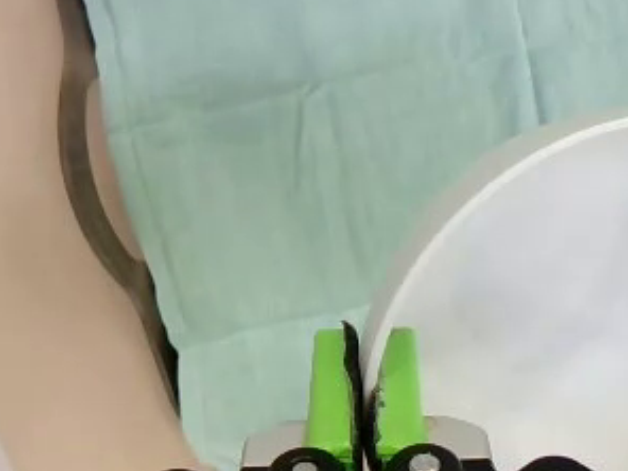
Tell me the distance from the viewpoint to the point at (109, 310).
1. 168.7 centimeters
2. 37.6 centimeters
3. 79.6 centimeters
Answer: 2.
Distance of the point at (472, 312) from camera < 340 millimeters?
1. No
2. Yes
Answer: 2.
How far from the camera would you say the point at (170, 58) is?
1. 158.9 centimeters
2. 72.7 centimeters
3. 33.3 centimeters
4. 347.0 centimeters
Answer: 3.
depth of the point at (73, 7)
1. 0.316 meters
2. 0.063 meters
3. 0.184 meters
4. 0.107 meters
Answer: 1.
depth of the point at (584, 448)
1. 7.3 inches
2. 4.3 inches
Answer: 1.
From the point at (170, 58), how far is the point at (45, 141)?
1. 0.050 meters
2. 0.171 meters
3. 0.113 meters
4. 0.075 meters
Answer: 4.
